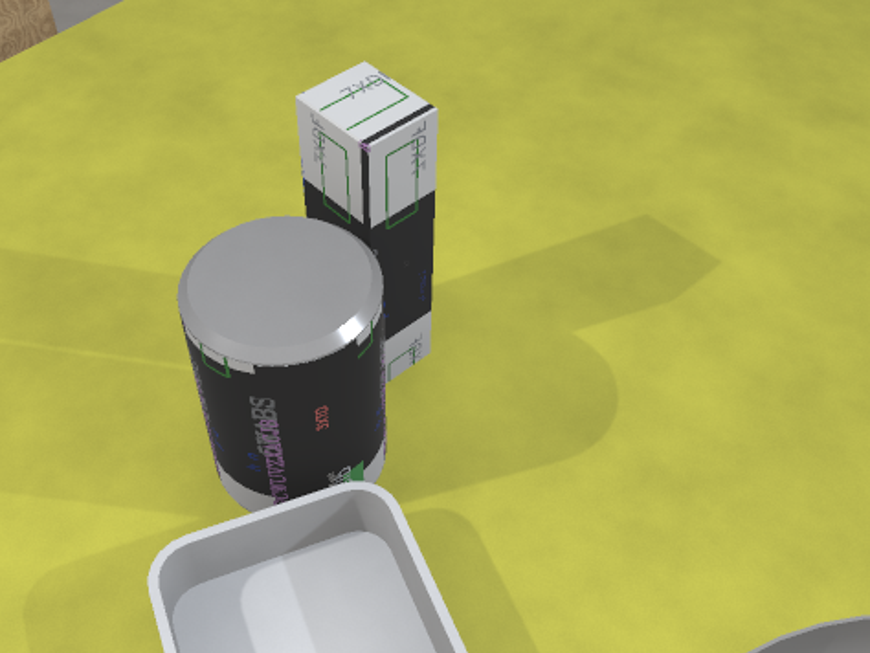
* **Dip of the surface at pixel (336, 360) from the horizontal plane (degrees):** 89°
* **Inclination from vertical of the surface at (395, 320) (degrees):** 0°
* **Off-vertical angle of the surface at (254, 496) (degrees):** 0°
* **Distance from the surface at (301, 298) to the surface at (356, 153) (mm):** 58 millimetres
